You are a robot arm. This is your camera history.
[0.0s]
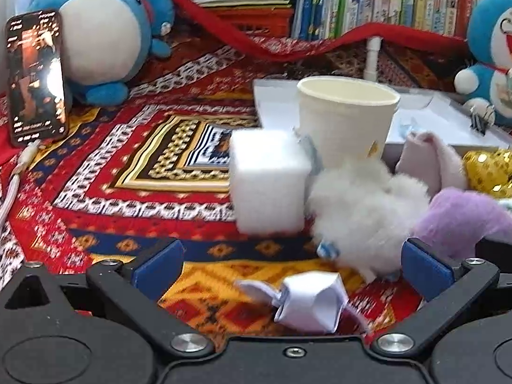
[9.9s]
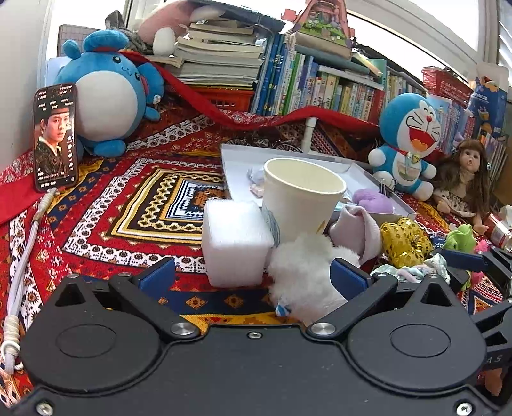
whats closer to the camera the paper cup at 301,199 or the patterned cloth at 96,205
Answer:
The paper cup
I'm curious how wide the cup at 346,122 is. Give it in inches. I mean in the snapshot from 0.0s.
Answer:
Around 2.5 inches
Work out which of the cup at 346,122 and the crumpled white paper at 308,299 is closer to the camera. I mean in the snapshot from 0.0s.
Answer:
The crumpled white paper
